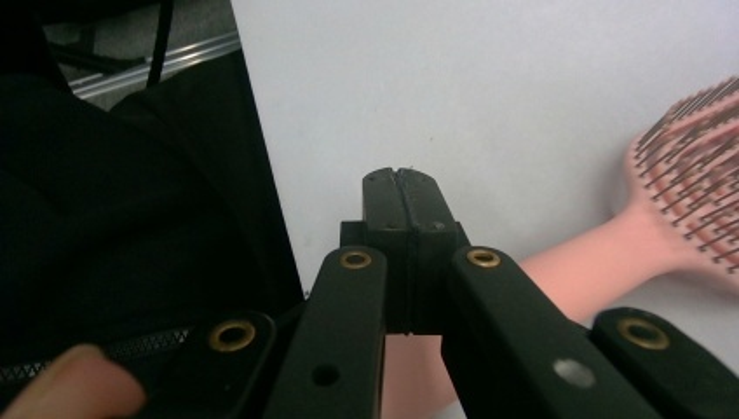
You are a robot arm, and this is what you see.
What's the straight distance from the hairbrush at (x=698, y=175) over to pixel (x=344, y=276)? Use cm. 13.6
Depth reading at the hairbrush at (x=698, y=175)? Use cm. 13.1
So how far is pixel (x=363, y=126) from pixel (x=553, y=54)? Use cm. 9.5
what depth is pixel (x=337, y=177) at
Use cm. 16.2
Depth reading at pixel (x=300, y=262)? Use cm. 14.8
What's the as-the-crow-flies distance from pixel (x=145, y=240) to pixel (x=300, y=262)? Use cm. 9.0
